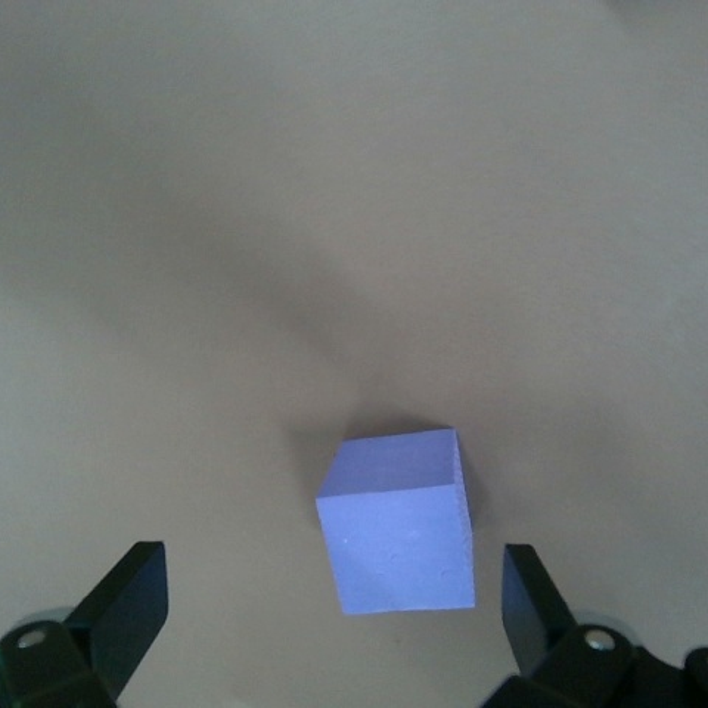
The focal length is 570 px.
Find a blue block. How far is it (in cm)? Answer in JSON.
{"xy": [390, 500], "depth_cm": 23.1}
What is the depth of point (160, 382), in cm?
30.5
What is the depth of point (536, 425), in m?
0.283
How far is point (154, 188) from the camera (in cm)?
27.7
